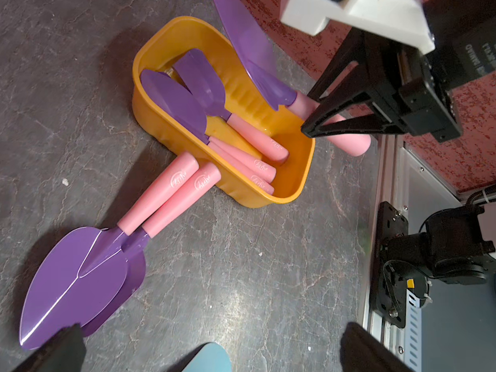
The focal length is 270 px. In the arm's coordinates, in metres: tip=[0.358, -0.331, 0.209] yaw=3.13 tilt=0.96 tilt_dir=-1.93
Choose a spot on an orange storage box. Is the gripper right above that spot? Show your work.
Orange storage box: at (161, 124)
Where the gripper would land: (122, 321)
Offset right in the image ≈ 0.011 m
Offset up in the image ≈ 0.184 m
Image right, in the arm's axes = (cos(yaw), sin(yaw)) = (cos(3.13), sin(3.13)) = (-1.000, 0.012)
Image up, in the arm's axes = (-sin(yaw), cos(yaw)) = (-0.012, -1.000)
Move = offset right × image right + offset up × image up = 0.011 × (-1.000, 0.012) + 0.184 × (-0.012, -1.000) = (-0.013, -0.184) m
Goal = tip + move = (0.358, -0.331) + (-0.013, -0.184) = (0.345, -0.515) m
Distance to move = √((-0.013)² + (-0.184)²) = 0.184 m
Lined up (within 0.02 m)? 0.184 ≥ 0.02, so no
